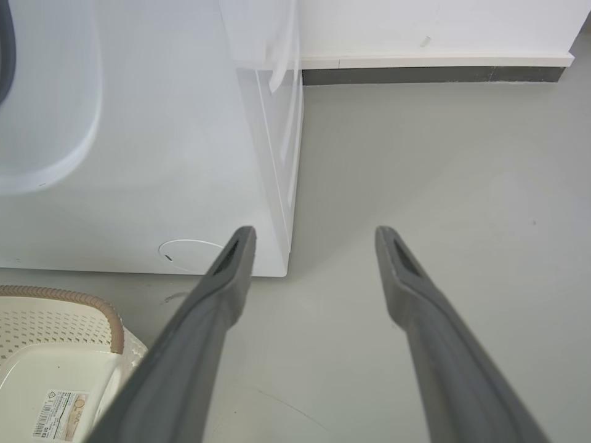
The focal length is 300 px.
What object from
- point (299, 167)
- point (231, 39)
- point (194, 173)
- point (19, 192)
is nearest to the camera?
point (231, 39)

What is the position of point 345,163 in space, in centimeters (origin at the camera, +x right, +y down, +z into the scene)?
(10.7, -12.6, 64.6)

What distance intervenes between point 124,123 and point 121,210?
0.137m

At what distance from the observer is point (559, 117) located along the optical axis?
26.35 inches

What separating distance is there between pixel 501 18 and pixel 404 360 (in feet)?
2.501

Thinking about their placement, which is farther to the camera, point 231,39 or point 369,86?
point 369,86

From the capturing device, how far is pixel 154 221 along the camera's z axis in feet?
1.193

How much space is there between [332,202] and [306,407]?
0.347 m

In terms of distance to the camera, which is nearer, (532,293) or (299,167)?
(532,293)

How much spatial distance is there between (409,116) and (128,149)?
0.646 m

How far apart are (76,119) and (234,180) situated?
146 mm

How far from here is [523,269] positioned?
47.1 cm

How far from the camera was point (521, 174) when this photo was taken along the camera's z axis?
1.915 ft

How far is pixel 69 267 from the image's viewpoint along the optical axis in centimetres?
49.5

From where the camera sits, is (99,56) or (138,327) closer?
(99,56)

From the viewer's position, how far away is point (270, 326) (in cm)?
45.9

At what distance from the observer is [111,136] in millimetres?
259

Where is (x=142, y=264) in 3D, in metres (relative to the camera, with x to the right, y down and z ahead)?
(-0.231, 0.065, 0.466)

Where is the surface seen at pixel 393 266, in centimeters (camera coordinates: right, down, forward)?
(3.0, 1.4, 9.2)

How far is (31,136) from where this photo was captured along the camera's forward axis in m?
0.293

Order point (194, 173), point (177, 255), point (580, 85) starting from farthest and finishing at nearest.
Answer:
point (580, 85) → point (177, 255) → point (194, 173)

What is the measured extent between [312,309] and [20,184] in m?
0.395

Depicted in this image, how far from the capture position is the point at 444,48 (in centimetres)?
70.9
